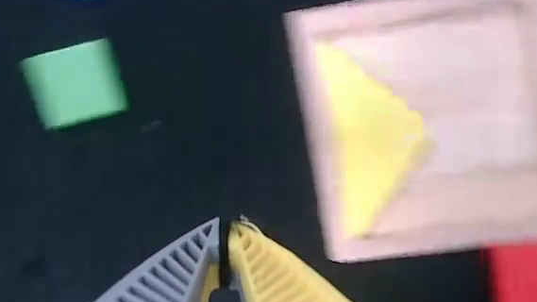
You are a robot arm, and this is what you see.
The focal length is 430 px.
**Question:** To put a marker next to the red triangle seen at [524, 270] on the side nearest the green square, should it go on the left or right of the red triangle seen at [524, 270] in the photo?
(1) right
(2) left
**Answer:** (2) left

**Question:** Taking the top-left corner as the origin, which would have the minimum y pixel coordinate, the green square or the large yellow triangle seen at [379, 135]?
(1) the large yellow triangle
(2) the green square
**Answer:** (2) the green square

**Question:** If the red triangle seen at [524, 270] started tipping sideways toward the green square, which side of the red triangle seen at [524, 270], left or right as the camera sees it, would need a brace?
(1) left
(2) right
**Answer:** (1) left

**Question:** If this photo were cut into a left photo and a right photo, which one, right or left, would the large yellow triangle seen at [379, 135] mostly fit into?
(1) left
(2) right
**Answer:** (2) right

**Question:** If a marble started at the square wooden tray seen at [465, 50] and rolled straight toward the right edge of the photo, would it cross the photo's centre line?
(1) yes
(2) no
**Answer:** (2) no

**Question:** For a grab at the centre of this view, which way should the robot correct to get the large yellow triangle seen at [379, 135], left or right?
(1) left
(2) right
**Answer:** (2) right

